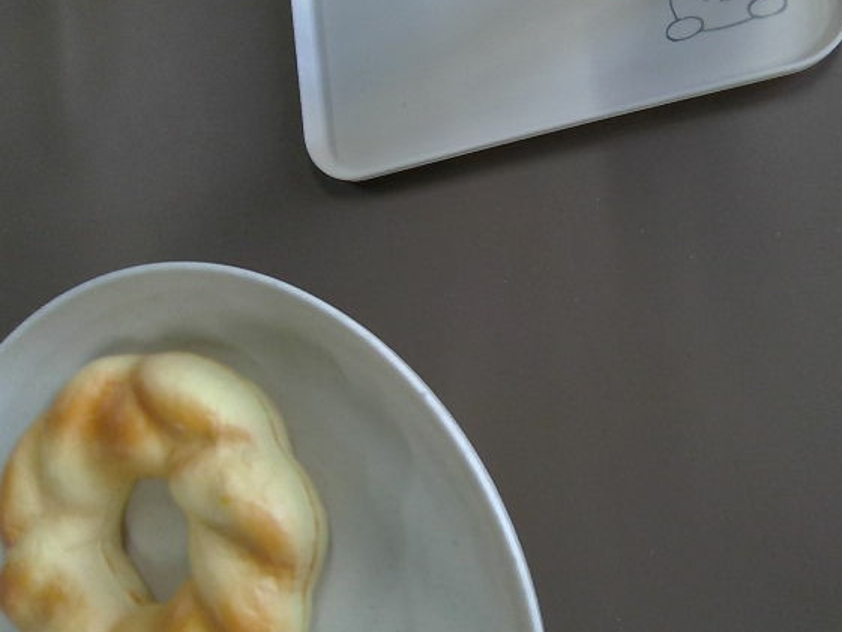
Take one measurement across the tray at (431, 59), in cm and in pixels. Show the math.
Real span ≈ 28.9 cm
Edge pixels: (299, 69), (800, 69)
Span in the image = 800 − 299 = 501 px
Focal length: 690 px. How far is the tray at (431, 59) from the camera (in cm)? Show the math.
Depth = focal length × real span ÷ span in the image = 690 × 28.9 ÷ 501 = 39.8 cm
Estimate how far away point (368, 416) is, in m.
0.175
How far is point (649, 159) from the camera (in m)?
0.369
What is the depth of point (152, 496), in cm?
19.1
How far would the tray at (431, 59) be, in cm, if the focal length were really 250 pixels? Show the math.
Depth = focal length × real span ÷ span in the image = 250 × 28.9 ÷ 501 = 14.4 cm
